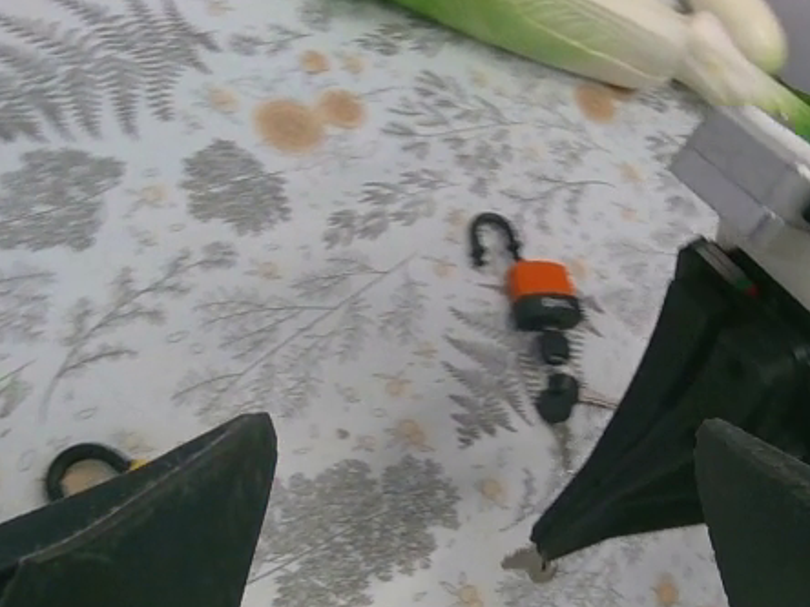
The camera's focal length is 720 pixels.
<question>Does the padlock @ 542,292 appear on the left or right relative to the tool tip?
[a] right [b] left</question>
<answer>[a]</answer>
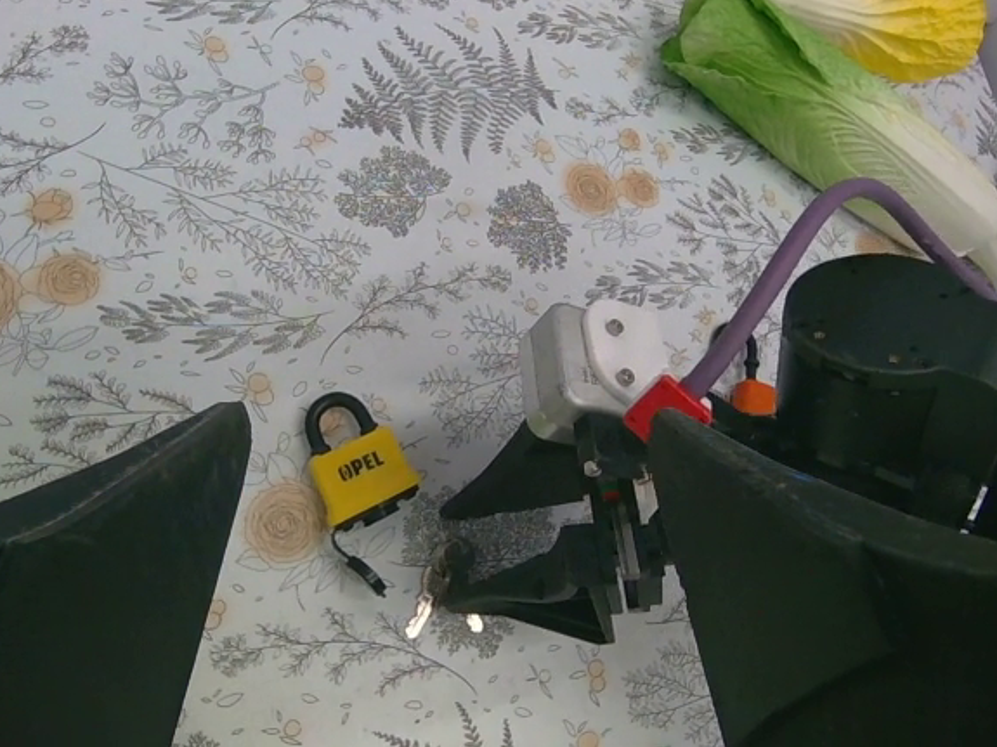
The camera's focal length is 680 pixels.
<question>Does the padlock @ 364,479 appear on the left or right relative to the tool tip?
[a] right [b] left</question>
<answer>[b]</answer>
